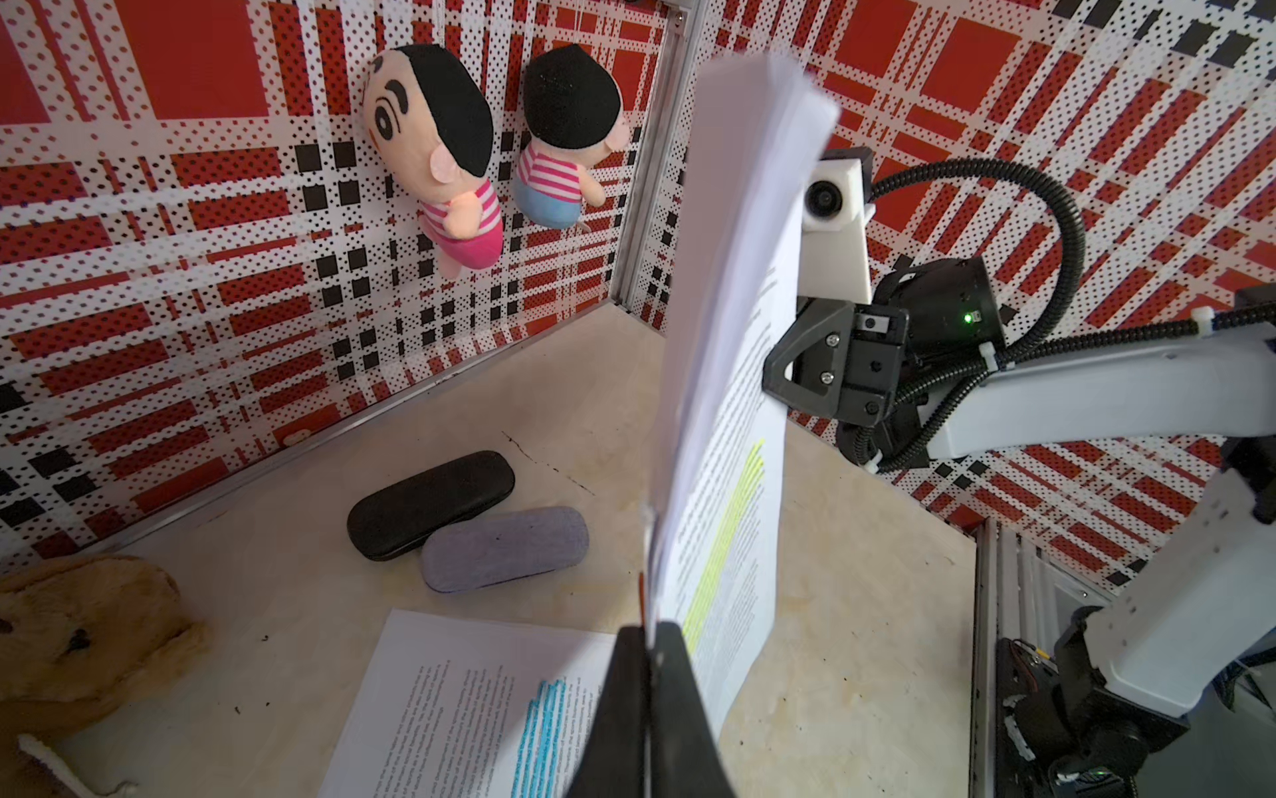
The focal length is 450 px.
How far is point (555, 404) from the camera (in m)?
0.640
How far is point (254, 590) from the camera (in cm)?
39.0
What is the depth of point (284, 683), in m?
0.352
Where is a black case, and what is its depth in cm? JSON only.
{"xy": [440, 497], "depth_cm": 45.8}
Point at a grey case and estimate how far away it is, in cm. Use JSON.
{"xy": [489, 550], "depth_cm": 43.0}
